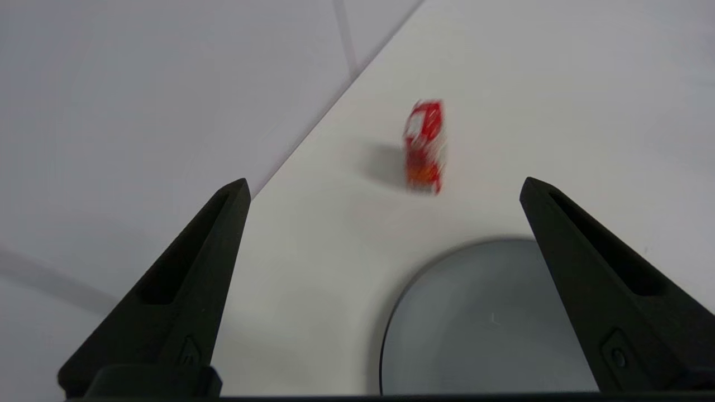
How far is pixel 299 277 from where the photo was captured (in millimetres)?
365

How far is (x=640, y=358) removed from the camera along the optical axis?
0.070 m

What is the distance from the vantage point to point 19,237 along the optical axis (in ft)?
0.855

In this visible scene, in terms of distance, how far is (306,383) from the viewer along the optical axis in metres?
0.307

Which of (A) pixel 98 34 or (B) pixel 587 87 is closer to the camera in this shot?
(A) pixel 98 34

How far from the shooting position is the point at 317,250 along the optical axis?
0.379 meters

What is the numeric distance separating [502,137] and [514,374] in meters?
0.257

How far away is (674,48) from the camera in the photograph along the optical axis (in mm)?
447

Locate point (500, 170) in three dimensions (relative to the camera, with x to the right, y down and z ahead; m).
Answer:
(0.151, -0.039, 0.394)

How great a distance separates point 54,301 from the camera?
28.8 centimetres

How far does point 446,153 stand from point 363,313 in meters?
0.206

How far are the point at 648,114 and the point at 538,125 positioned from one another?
0.116 meters

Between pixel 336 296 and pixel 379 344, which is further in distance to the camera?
pixel 336 296

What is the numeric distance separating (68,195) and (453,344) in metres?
0.327

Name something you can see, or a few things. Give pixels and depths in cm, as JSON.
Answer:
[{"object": "plate", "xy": [485, 319], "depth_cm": 30.4}, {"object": "red carton", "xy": [425, 146], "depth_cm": 33.8}]

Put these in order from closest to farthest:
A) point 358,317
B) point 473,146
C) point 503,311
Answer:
point 503,311
point 358,317
point 473,146

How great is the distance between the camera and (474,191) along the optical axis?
384 millimetres

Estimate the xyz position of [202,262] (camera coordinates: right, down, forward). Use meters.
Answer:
(-0.037, 0.013, 0.083)
